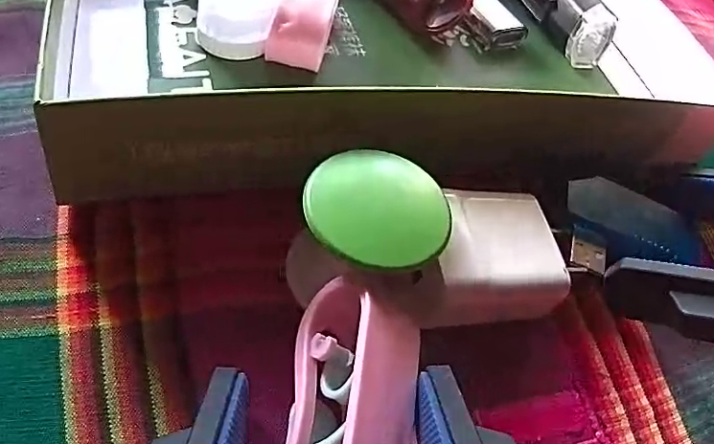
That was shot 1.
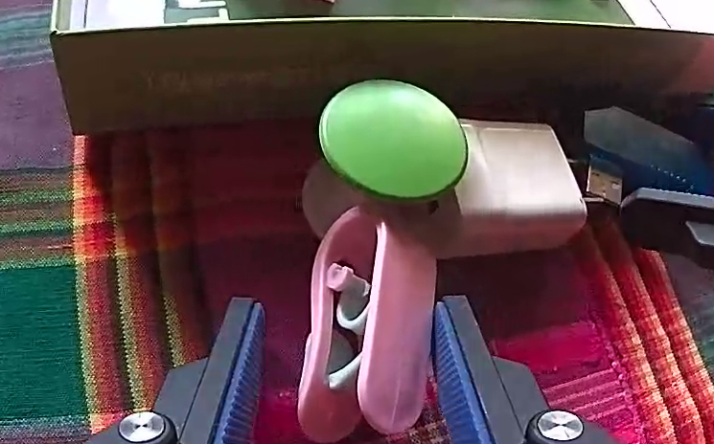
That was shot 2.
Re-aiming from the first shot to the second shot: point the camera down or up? down
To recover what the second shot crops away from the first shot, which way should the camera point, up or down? up
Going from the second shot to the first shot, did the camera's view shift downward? no
